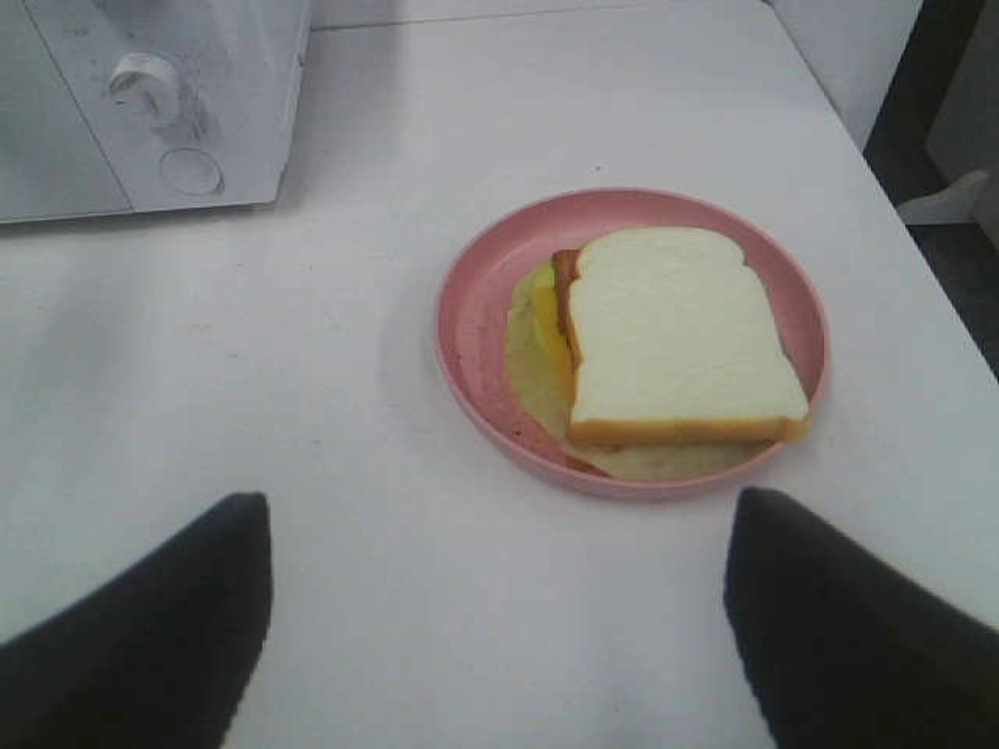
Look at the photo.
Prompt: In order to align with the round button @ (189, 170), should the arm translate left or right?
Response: left

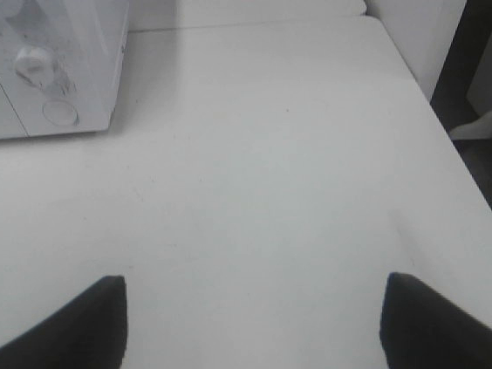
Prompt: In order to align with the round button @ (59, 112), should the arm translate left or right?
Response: left

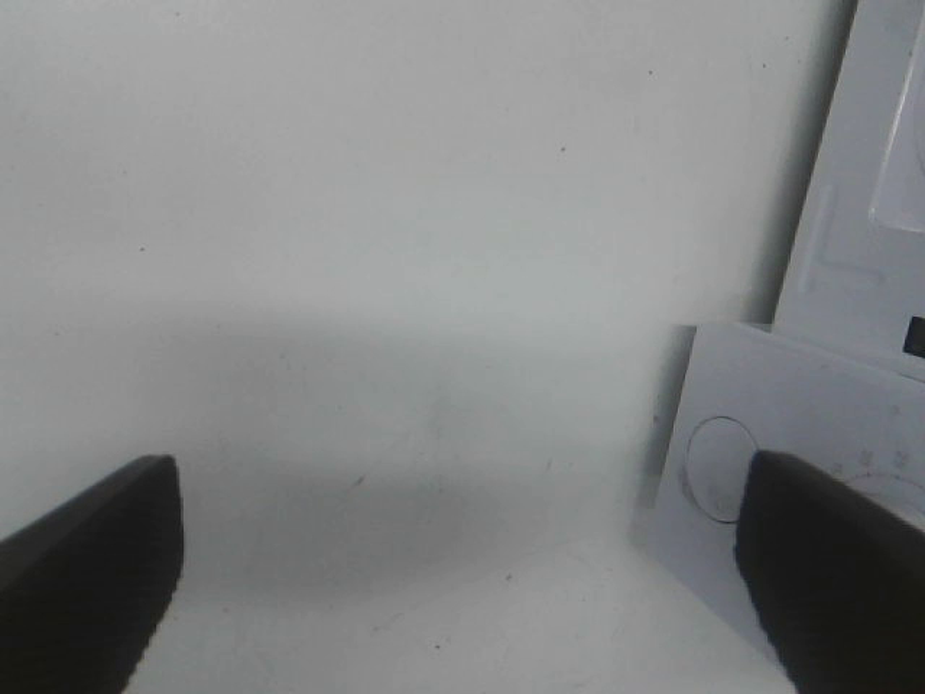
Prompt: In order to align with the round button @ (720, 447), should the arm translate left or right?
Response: right

